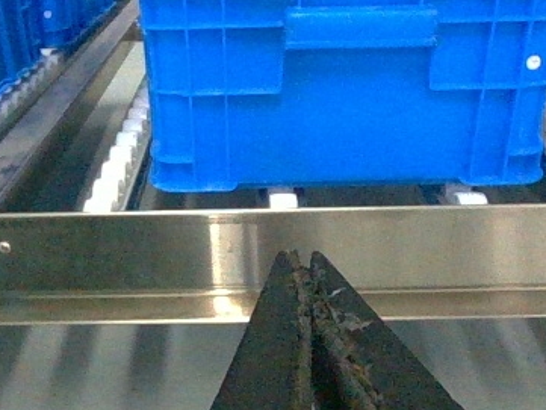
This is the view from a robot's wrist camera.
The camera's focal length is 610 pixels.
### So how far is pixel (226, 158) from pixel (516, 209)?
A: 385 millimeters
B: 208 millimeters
B

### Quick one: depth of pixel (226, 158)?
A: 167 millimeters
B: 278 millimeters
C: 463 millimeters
C

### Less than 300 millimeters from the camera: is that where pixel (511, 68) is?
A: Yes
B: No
B

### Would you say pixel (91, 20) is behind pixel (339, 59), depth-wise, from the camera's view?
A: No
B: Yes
B

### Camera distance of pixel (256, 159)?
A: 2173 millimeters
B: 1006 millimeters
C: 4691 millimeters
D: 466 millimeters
D

